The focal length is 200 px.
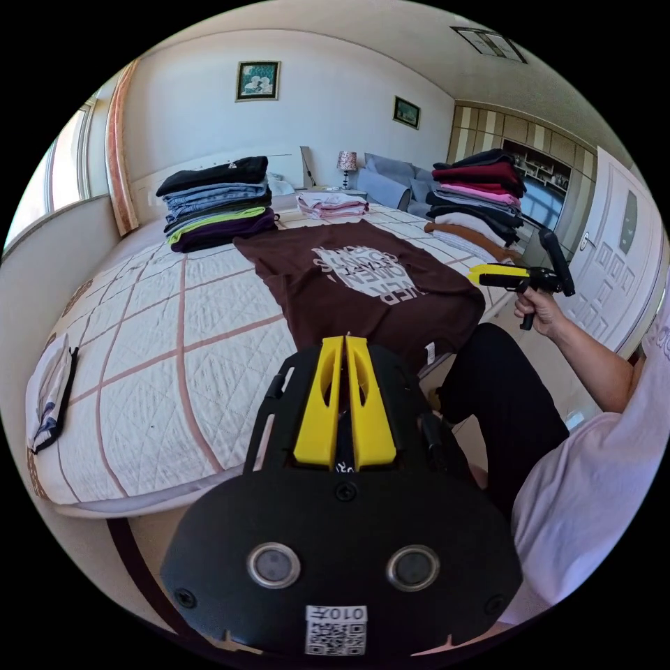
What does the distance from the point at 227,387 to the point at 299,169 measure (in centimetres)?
280.7

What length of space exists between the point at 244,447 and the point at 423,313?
0.420 metres

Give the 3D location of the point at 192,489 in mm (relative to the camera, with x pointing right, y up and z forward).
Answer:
(-234, -239, 206)

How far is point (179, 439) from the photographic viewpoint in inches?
7.91

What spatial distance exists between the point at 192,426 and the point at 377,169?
3.300 metres

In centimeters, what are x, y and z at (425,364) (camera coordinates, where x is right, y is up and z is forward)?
(19.3, -5.1, 40.2)

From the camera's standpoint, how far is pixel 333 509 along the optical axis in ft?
0.138

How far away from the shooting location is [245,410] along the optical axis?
247 millimetres

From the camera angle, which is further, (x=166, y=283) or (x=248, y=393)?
(x=166, y=283)

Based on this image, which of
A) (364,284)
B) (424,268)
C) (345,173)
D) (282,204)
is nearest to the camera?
(364,284)

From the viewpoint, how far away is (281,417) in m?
0.074

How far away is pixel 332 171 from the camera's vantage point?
2.165 m

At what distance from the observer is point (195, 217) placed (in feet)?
1.761

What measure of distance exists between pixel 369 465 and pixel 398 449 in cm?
1.2

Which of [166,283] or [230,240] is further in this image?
[230,240]

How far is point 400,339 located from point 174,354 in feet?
1.356

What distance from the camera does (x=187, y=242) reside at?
561 millimetres

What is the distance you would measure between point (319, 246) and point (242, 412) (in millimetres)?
484

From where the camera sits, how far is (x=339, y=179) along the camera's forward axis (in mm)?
2281

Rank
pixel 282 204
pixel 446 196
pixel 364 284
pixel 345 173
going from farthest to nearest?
1. pixel 345 173
2. pixel 282 204
3. pixel 446 196
4. pixel 364 284

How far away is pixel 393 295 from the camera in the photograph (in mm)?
413

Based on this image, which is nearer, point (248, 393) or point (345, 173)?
point (248, 393)

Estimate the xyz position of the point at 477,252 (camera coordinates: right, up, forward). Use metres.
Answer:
(0.596, 0.379, 0.655)
